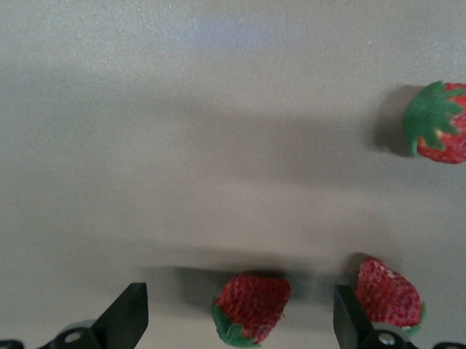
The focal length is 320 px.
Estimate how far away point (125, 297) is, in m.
0.132
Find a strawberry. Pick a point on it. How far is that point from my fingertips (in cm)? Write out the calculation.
Where the fingertips would meet: pixel (243, 292), depth ≈ 16.4 cm
Strawberry: pixel (451, 121), depth ≈ 11.3 cm
Forward = object depth − fingertip depth = 11.3 − 16.4 = -5.1 cm
Right of the fingertips ≈ 7.8 cm
Down from the fingertips ≈ -7.9 cm
Total distance = √(forward² + right² + down²) = √((-5.1)² + 7.8² + (-7.9)²) = 12.2 cm
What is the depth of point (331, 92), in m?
0.135
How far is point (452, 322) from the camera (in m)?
0.167
